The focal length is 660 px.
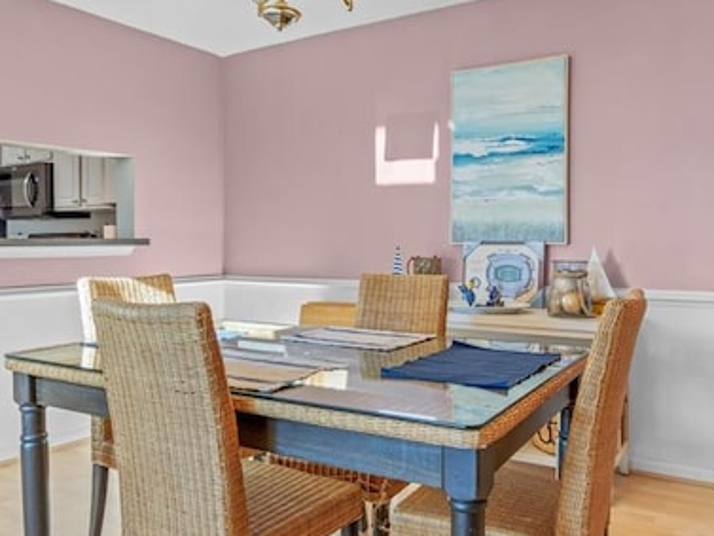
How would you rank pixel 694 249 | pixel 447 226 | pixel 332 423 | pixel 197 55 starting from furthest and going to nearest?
pixel 197 55 → pixel 447 226 → pixel 694 249 → pixel 332 423

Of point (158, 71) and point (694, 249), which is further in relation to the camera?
point (158, 71)

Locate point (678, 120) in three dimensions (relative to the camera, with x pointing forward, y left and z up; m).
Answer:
(2.92, -1.49, 0.68)

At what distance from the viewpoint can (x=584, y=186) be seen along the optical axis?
3.18 meters

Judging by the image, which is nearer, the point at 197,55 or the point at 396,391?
the point at 396,391

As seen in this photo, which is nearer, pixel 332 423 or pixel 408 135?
pixel 332 423

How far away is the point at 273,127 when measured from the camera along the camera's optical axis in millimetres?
4314

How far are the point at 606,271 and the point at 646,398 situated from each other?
620 millimetres

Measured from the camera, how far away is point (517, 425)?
1413 mm

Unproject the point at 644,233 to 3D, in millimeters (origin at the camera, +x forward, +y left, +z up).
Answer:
(3031, -1367, 162)

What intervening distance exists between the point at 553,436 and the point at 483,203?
1.24 meters

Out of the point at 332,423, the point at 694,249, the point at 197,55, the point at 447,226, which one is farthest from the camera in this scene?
the point at 197,55

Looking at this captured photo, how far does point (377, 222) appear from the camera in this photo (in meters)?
3.89

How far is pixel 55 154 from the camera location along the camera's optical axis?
14.9ft

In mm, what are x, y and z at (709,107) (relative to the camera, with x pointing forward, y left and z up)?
(2845, -1592, 727)

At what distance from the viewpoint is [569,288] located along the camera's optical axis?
294 cm

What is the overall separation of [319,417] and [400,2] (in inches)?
107

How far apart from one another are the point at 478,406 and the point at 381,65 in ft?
9.34

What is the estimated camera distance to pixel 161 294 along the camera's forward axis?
2.64m

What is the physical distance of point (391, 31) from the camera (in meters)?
3.74

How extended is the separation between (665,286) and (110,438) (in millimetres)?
2421

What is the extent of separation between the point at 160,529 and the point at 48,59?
9.57ft

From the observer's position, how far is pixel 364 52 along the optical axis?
386cm
